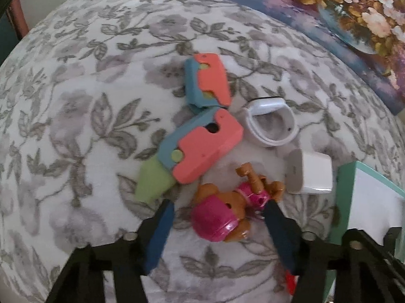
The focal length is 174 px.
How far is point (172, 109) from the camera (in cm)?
15.9
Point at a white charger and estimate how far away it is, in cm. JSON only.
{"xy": [311, 172], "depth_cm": 14.1}
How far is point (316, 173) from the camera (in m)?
0.142
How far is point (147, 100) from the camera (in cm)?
15.6
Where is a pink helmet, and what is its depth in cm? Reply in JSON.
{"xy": [227, 215], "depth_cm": 10.6}
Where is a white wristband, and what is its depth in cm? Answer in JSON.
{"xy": [271, 122], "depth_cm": 17.6}
